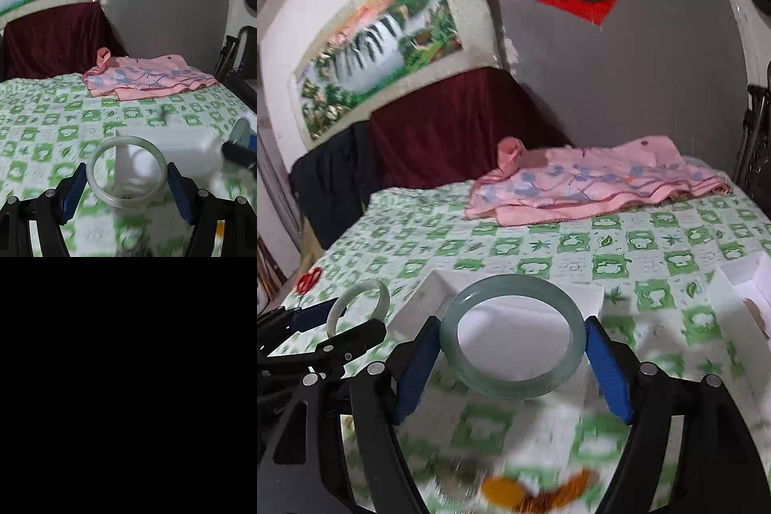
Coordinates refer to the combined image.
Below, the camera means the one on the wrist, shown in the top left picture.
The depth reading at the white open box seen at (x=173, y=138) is 235 mm.
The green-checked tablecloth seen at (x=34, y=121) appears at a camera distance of 282 mm.
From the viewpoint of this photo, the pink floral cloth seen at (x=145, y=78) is 441 mm away.
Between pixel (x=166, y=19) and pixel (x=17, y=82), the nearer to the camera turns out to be pixel (x=17, y=82).
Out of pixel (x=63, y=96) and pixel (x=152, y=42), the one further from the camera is pixel (x=152, y=42).
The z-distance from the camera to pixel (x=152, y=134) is 221 mm.
